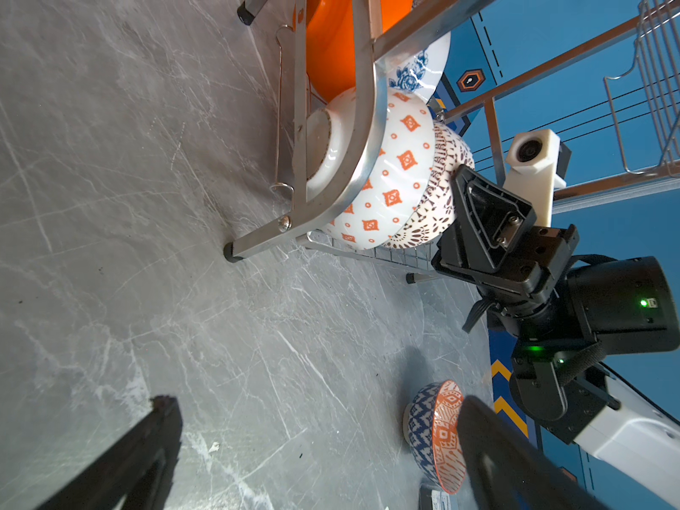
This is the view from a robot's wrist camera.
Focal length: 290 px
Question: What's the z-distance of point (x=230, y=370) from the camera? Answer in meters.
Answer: roughly 0.219 meters

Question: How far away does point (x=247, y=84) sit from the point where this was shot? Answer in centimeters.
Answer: roughly 27.1 centimeters

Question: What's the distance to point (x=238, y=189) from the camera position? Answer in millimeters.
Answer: roughly 247 millimeters

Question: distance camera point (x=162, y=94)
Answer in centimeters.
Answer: roughly 20.7 centimeters

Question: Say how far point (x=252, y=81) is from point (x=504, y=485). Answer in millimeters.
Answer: roughly 321 millimeters

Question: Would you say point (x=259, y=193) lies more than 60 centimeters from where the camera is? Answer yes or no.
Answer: no

